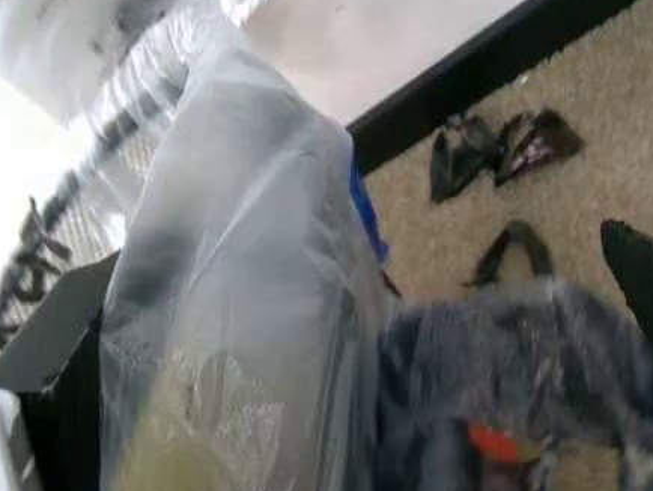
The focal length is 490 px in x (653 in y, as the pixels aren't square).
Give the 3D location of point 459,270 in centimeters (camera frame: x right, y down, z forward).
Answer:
(11.1, 1.5, 40.3)

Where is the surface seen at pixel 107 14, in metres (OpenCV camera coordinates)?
(-0.145, -0.115, 0.323)

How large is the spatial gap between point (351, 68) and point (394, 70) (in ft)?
0.126

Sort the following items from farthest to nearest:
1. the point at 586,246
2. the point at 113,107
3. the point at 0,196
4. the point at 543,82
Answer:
the point at 0,196 > the point at 543,82 > the point at 586,246 > the point at 113,107

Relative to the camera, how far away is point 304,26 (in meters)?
0.397

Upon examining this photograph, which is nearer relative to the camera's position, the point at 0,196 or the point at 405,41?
the point at 405,41

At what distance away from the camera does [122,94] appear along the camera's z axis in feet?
0.690

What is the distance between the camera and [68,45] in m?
0.320

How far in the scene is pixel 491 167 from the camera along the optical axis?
1.341ft

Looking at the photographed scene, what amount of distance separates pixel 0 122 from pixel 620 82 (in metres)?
0.542

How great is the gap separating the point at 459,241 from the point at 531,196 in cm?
6.4

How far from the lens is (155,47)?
19.2 cm

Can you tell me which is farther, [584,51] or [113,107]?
[584,51]

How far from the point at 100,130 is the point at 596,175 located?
12.95 inches

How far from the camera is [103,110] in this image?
21.9cm

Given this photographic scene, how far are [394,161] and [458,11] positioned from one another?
13.0 centimetres

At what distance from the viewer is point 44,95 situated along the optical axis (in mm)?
326

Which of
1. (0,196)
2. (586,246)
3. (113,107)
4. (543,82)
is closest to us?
(113,107)

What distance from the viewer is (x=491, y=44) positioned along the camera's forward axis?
396 millimetres

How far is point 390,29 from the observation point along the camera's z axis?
397mm

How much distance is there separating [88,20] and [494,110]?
1.056 feet

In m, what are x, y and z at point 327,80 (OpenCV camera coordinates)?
(0.001, -0.110, 0.433)

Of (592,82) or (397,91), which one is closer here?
(592,82)
